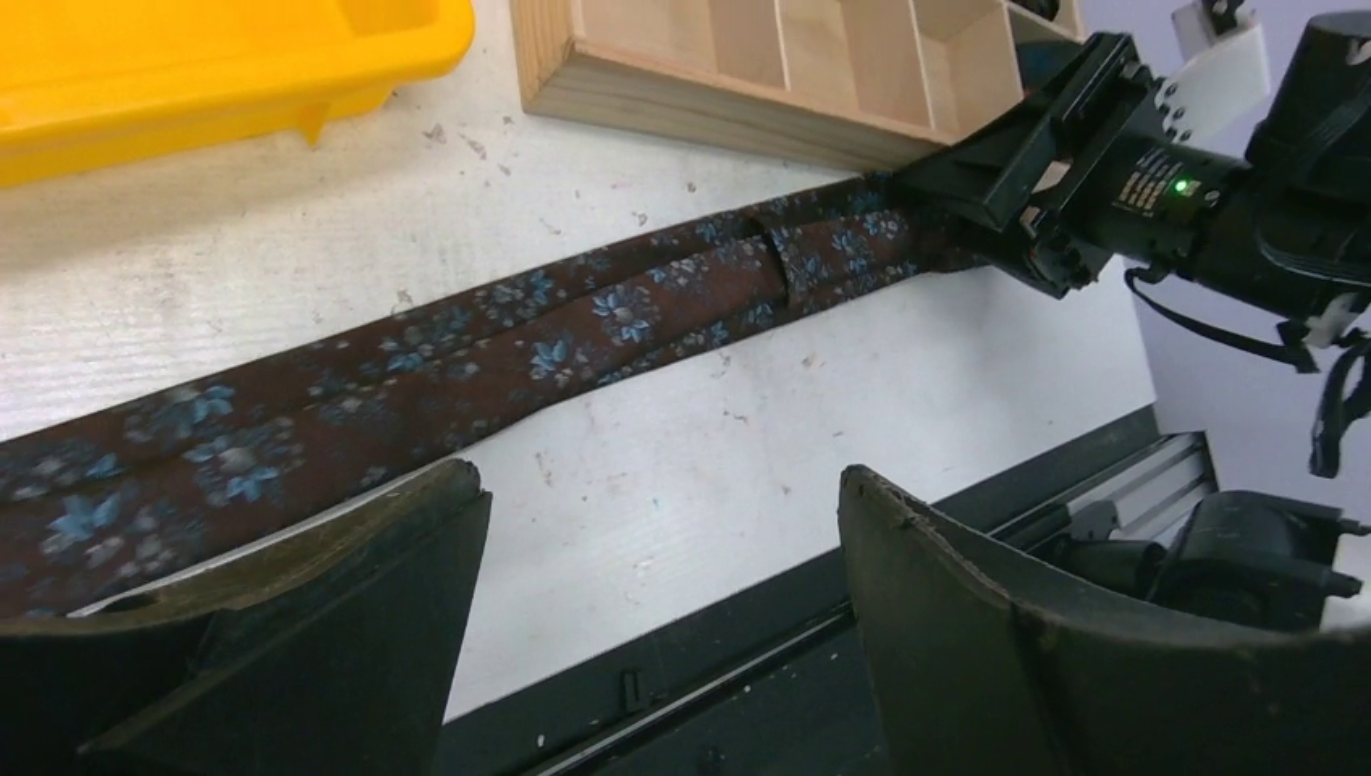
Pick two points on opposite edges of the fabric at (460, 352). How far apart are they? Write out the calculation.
Actual size ≈ 5.3 cm
Opposite edges: (443, 300), (488, 435)
Size in the image = sqrt((488 - 443)^2 + (435 - 300)^2) = 142 px
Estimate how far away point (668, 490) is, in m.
0.311
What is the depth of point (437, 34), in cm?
21.3
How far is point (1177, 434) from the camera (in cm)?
66.1
